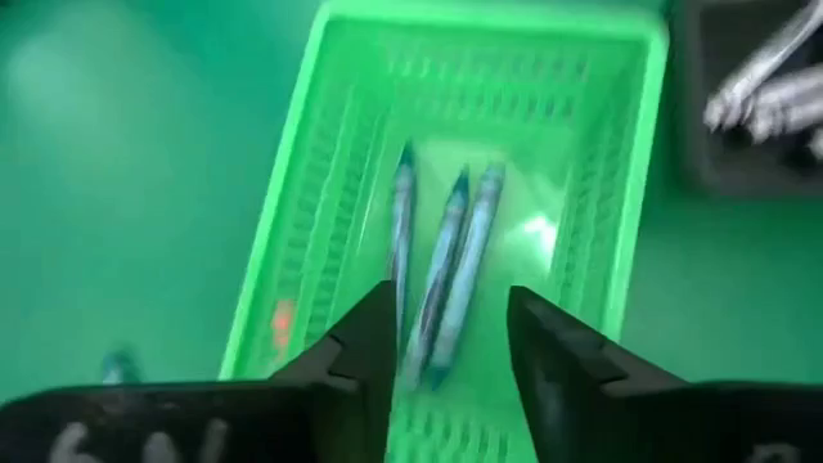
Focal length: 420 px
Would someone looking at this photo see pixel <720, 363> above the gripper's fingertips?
no
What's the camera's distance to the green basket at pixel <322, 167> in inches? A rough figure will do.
6
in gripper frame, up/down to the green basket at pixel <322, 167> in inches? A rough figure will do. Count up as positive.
1
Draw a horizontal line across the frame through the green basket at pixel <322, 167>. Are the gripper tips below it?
yes
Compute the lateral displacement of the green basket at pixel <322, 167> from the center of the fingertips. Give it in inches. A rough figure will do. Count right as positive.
-2
